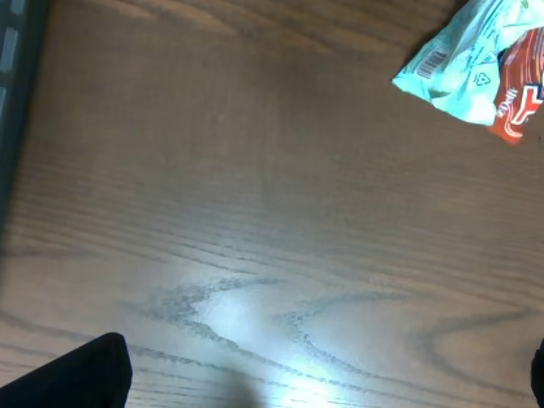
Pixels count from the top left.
Question: depth of the spot at pixel <291, 272>
Answer: It's 337 mm away.

Question: Can you tell me whether the spot at pixel <52, 403> or the spot at pixel <505, 3> is closer to the camera?
Answer: Going with the spot at pixel <52, 403>.

Question: Estimate depth: the spot at pixel <279, 174>.
Answer: I'd say 331 mm.

